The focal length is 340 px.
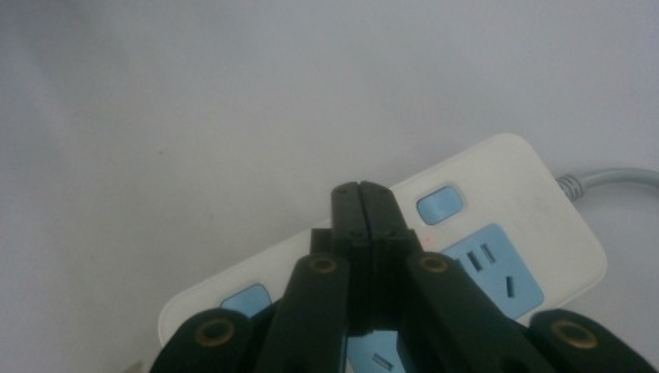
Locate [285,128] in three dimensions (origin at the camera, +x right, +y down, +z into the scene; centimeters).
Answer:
(-2.3, -3.0, 17.5)

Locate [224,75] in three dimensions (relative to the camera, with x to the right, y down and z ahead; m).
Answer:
(-0.056, -0.060, 0.182)

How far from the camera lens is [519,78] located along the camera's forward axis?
187mm

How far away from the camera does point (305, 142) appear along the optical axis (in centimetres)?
17.3

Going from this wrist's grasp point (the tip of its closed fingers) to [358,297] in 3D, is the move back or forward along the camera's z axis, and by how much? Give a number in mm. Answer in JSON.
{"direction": "back", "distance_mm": 33}

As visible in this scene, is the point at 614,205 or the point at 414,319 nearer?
the point at 414,319

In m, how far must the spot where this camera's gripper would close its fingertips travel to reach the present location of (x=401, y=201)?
0.031

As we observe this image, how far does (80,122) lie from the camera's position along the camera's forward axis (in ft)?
0.565

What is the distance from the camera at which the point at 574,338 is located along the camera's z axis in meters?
0.053

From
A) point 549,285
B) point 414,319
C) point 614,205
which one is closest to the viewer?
point 414,319

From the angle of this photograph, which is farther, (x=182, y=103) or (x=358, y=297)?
(x=182, y=103)

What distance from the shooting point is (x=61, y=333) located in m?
0.146

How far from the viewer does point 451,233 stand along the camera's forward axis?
13.2 cm

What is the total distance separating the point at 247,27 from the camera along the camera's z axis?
0.191 m

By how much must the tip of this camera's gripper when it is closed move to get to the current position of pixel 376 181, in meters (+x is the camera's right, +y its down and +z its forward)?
(0.015, -0.009, 0.057)

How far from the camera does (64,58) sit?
0.182m

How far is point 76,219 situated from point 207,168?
6.5cm

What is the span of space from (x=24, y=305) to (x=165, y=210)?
7.1cm

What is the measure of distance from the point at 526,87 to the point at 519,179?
7.5cm

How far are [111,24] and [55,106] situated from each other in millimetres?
55

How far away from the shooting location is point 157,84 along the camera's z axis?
179mm

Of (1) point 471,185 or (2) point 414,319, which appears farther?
(1) point 471,185

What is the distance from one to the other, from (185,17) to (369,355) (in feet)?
0.645

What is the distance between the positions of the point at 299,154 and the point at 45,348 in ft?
0.456

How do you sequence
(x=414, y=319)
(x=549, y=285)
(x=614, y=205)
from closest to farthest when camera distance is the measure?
1. (x=414, y=319)
2. (x=549, y=285)
3. (x=614, y=205)

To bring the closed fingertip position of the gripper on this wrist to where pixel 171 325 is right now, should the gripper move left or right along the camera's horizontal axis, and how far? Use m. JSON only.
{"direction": "left", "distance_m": 0.066}

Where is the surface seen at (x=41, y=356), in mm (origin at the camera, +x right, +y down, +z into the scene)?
(-122, 72, 143)
